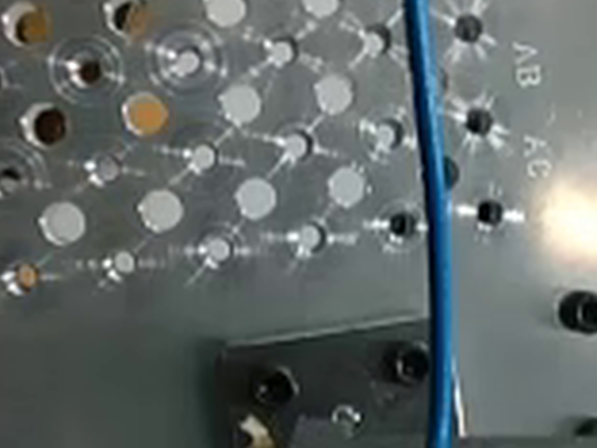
Query: Where along the depth axis is the surface at [147, 21], counting from the camera?
Result: Approximately 25.0 cm
Query: What's the distance to the surface at [319, 9] from the camera position?
Result: Approximately 25.2 cm
Query: the depth at the surface at [365, 300]?
Result: Approximately 25.4 cm
Query: If you measured straight from the surface at [147, 21] to the surface at [9, 47] with a ruler, what would you get?
Result: Approximately 2.8 cm
Query: Can you measure the surface at [476, 380] to the surface at [319, 9]?
Result: Approximately 8.8 cm
Query: How far does the surface at [457, 254] lie from the point of view of this shot?
Result: Approximately 25.6 cm
Query: In this picture, how far from the camera is the surface at [476, 380]?
Result: Approximately 25.7 cm
